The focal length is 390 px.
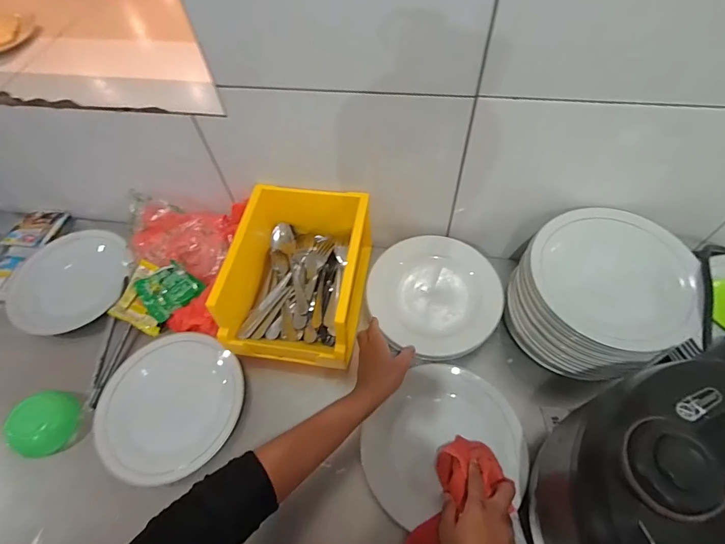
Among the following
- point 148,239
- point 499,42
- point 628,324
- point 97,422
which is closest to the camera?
point 499,42

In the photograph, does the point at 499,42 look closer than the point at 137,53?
Yes

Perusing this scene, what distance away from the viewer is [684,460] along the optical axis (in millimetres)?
295

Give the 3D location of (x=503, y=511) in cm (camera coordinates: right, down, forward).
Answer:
(16.6, 28.1, 46.0)

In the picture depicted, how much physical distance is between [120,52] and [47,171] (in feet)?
1.207

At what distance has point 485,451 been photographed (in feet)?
1.759

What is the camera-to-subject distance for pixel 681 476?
0.295m

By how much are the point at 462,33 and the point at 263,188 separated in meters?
0.381

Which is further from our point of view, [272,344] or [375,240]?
[375,240]

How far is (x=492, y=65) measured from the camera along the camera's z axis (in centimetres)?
45.2

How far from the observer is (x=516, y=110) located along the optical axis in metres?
0.515

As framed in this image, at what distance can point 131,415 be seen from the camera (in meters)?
0.604

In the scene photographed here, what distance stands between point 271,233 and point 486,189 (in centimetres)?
38.3

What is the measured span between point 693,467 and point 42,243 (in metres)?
1.068

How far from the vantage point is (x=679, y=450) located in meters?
0.297

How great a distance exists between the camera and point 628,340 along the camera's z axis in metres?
0.512

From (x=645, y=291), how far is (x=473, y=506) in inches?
14.27

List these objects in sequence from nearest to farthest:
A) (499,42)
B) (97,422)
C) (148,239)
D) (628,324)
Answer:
1. (499,42)
2. (628,324)
3. (97,422)
4. (148,239)

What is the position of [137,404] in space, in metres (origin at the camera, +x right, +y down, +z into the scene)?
(-0.352, 0.207, 0.614)

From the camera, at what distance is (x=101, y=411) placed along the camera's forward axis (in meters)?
0.617

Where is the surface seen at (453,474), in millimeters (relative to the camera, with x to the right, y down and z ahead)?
(120, 267, 515)

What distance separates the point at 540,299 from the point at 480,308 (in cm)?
11.5

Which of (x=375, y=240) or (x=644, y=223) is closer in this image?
(x=644, y=223)
